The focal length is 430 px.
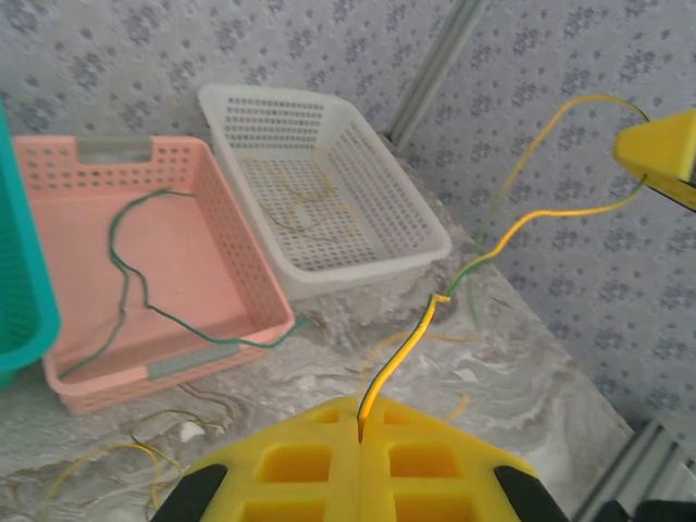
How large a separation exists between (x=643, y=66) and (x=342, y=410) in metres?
0.738

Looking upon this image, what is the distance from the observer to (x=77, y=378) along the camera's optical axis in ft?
1.281

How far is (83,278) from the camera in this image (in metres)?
0.452

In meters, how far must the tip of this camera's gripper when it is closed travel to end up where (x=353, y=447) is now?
0.025

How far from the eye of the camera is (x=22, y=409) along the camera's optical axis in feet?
1.189

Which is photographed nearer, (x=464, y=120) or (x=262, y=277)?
(x=262, y=277)

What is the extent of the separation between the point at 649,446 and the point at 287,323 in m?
0.607

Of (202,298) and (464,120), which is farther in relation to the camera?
(464,120)

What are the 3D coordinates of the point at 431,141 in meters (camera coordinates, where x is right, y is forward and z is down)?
(0.167, 0.915, -0.257)

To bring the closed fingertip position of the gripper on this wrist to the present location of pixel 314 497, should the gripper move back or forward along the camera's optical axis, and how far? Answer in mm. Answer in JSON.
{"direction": "back", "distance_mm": 35}

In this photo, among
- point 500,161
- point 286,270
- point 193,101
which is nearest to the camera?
point 286,270

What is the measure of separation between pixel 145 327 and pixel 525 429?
49.4cm

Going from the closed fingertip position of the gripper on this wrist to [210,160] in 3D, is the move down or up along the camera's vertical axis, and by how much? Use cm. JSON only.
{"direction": "up", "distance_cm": 16.2}

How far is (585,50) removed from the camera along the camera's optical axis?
657 millimetres

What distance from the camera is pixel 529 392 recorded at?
61.7 cm

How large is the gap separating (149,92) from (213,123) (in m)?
0.126

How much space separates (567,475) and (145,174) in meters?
0.668

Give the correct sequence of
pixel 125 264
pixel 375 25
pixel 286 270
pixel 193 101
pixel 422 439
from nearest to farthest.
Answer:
pixel 422 439 → pixel 286 270 → pixel 125 264 → pixel 193 101 → pixel 375 25

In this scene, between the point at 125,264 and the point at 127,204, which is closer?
the point at 125,264

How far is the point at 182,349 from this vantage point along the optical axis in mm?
449

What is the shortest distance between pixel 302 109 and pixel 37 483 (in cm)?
57.7

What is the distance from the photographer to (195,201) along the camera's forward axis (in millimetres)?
582

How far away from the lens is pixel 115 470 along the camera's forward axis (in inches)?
14.27

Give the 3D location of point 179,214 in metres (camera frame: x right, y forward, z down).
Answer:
(-0.227, 0.557, -0.061)

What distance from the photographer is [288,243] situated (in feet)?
1.974

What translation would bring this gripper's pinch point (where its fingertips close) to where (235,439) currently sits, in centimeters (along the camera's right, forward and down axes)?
(-11.7, 32.4, 14.0)

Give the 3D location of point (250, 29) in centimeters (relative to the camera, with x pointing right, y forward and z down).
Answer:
(-14.4, 59.4, -32.5)
